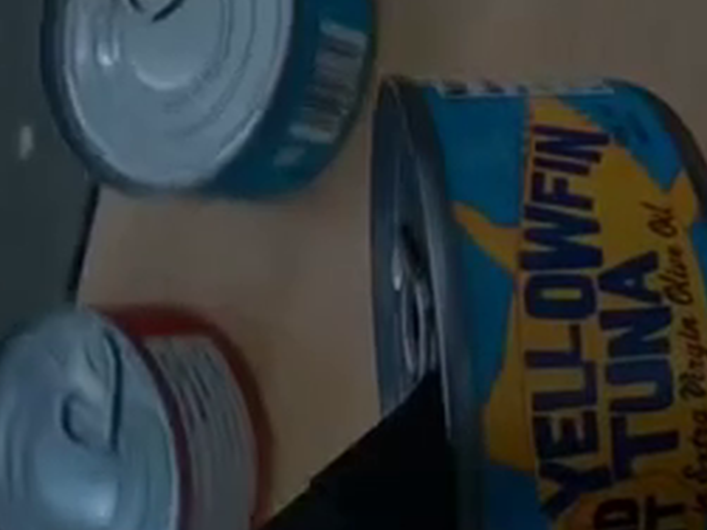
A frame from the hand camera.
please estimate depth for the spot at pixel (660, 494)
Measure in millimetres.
~84 mm.
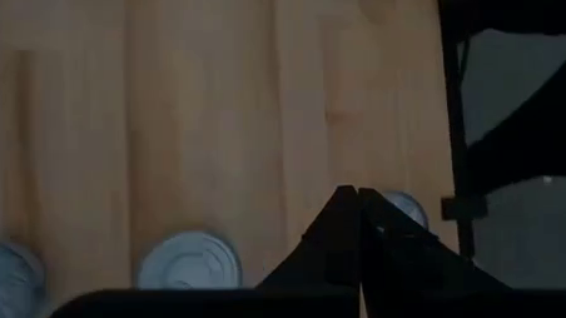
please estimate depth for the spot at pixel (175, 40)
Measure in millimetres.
~376 mm.
